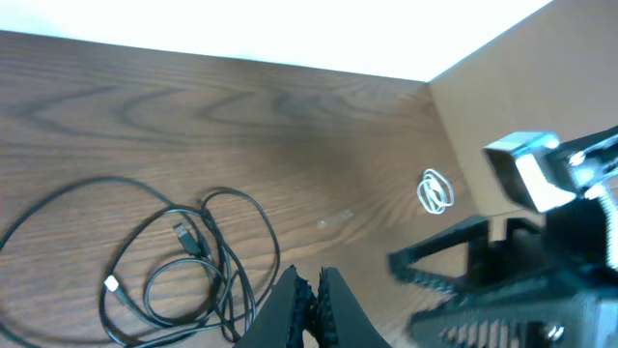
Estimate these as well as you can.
How far away does the small white coil located at column 435, row 189 sit from the point where this was shot in cm? Format: JSON

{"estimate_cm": 76.0}

Is the surface at column 210, row 188 or is the surface at column 67, row 212 the farther one from the camera? Format: JSON

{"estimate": "surface at column 210, row 188"}

Please compare the surface at column 542, row 327 and the surface at column 211, row 287 and say which is nearer to the camera. Format: JSON

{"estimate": "surface at column 542, row 327"}

What's the distance to the surface at column 497, row 15 from the camera position in cm? Format: JSON

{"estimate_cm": 66.8}

